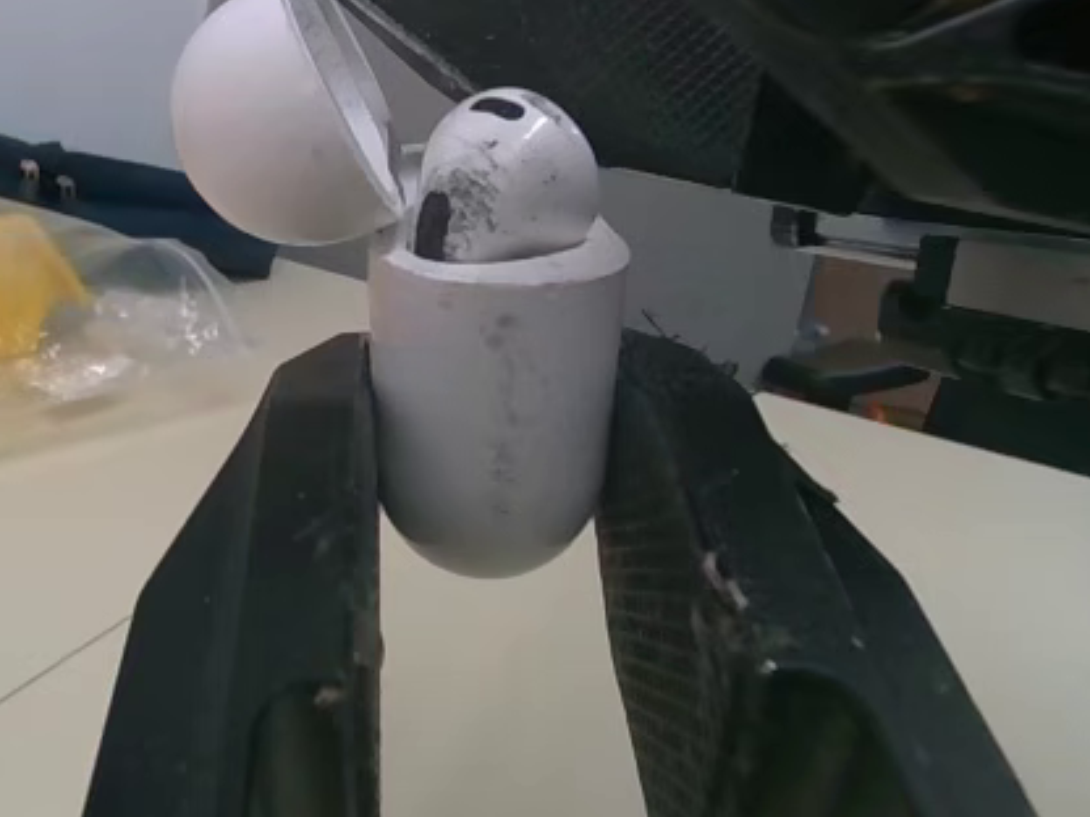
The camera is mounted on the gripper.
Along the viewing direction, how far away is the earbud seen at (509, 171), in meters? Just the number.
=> 0.076
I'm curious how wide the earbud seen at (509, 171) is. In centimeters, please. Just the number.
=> 1.3
